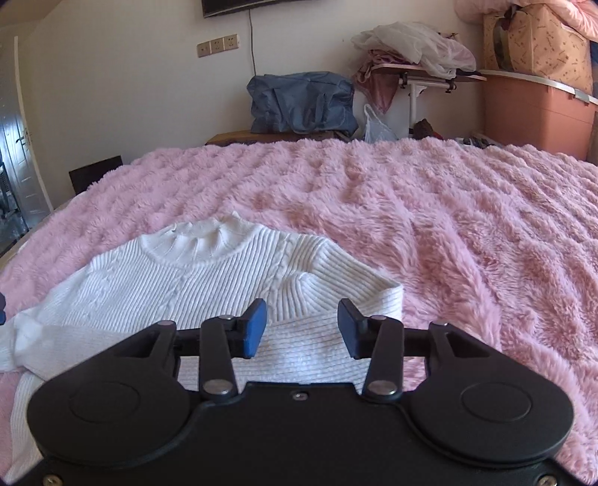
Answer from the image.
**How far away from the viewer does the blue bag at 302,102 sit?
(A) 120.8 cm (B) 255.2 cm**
(A) 120.8 cm

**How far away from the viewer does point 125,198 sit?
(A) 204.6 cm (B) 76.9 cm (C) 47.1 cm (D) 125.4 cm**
(C) 47.1 cm

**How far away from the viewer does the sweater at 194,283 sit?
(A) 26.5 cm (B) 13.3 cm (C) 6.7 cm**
(A) 26.5 cm

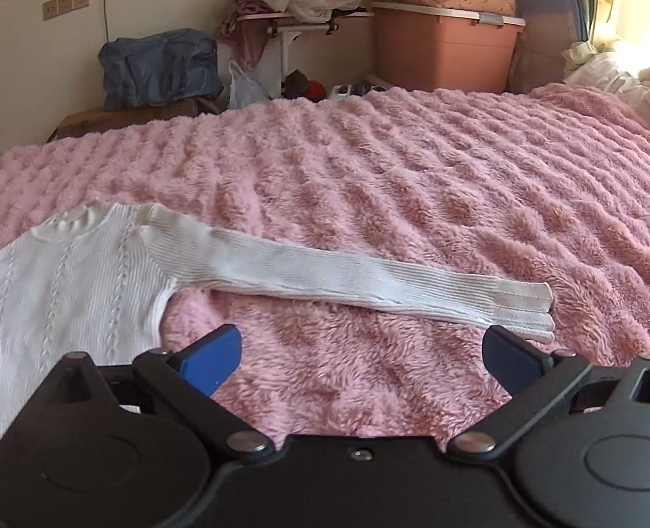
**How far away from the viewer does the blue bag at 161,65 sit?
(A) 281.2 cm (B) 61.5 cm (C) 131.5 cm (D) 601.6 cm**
(C) 131.5 cm

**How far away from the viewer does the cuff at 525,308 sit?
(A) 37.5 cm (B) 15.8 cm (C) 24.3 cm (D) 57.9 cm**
(A) 37.5 cm

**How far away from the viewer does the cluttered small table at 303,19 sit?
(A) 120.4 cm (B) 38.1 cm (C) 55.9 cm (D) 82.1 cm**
(A) 120.4 cm

